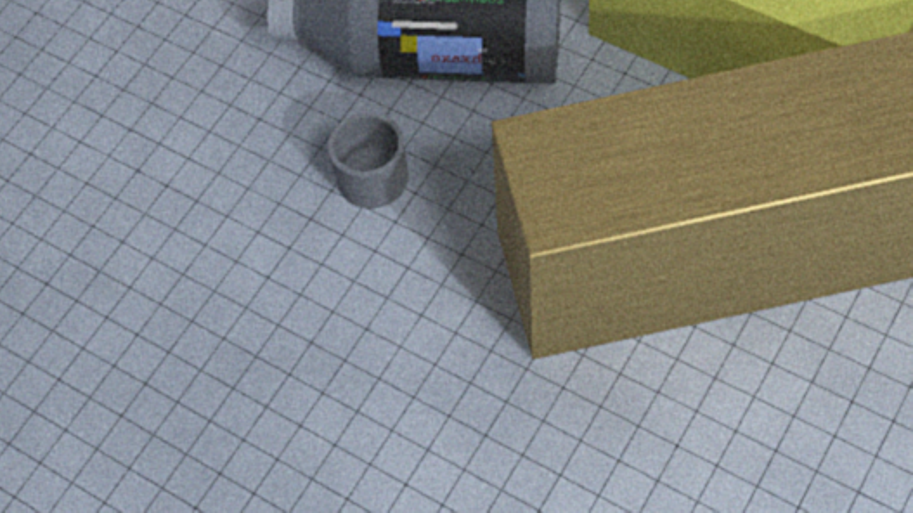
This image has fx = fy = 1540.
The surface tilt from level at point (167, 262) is 0 degrees.
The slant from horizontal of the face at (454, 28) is 48 degrees.
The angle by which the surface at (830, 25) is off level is 0 degrees.
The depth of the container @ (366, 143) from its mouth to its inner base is 2.8 centimeters.
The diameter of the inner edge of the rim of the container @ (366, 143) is 3.3 centimeters.
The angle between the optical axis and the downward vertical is 30 degrees.
